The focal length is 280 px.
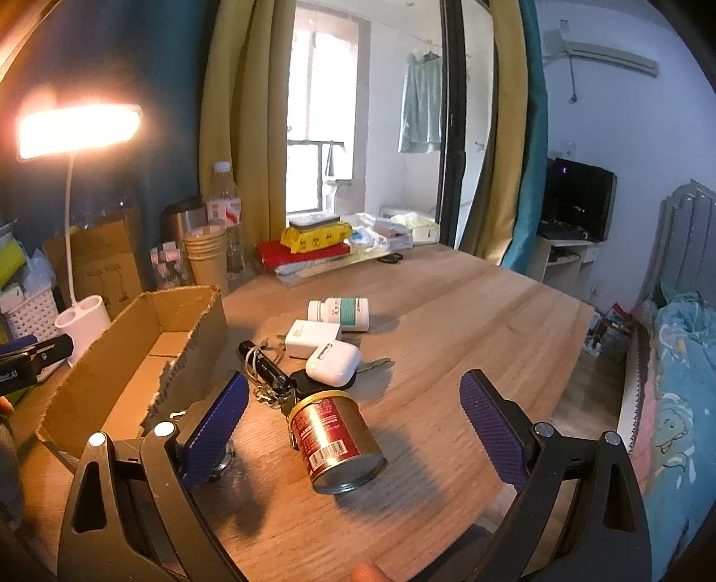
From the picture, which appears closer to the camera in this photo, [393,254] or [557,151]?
[393,254]

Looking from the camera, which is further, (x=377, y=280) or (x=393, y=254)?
(x=393, y=254)

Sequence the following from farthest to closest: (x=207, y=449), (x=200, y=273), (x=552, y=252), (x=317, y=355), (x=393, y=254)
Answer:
(x=552, y=252)
(x=393, y=254)
(x=200, y=273)
(x=317, y=355)
(x=207, y=449)

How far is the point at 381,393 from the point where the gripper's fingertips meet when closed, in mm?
152

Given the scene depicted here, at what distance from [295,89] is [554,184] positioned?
2147mm

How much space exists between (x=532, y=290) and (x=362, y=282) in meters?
0.338

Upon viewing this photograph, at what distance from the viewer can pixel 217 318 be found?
297mm

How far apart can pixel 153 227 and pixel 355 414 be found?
18.86 inches

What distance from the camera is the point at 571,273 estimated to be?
117.8 centimetres

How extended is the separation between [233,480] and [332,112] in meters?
2.545

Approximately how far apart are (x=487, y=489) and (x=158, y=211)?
0.606 metres

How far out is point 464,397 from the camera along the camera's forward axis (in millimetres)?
105

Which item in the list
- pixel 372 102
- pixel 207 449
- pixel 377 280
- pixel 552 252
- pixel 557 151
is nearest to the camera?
pixel 207 449

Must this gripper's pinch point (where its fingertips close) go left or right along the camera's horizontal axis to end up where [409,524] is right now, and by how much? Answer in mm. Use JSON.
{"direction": "right", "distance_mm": 39}

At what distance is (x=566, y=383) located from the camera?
248mm

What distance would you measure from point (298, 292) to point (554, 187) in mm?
1767

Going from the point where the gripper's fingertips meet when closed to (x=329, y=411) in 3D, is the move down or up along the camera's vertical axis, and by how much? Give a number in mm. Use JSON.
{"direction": "down", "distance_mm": 46}

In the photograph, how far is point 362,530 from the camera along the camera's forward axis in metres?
0.139

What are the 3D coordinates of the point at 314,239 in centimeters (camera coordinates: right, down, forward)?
(-7.6, -10.2, 52.6)

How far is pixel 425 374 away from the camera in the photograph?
28.7 cm

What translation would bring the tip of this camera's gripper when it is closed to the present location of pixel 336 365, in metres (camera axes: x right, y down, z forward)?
(-0.016, 0.031, 0.119)

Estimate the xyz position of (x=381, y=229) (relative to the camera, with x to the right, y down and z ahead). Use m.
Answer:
(0.064, -0.143, 0.619)

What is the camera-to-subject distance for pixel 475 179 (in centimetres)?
108.6

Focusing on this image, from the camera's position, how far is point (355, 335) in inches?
13.91

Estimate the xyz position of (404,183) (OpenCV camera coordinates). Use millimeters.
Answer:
(511, -1083, 2577)

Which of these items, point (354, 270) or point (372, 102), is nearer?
point (354, 270)

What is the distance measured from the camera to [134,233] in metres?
0.327
